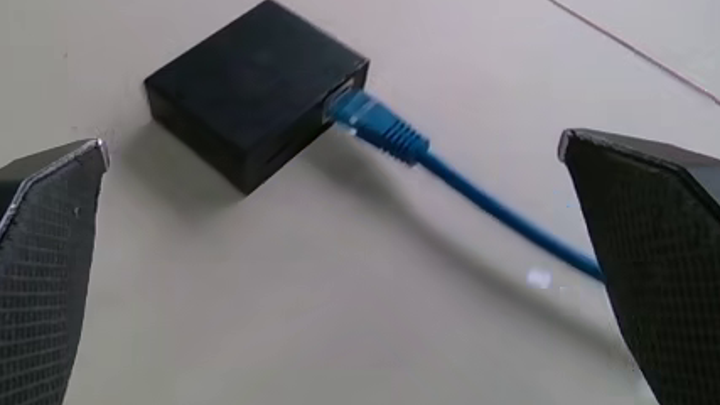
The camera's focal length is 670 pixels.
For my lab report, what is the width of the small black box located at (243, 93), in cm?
5.6cm
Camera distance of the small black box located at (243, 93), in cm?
20.0cm
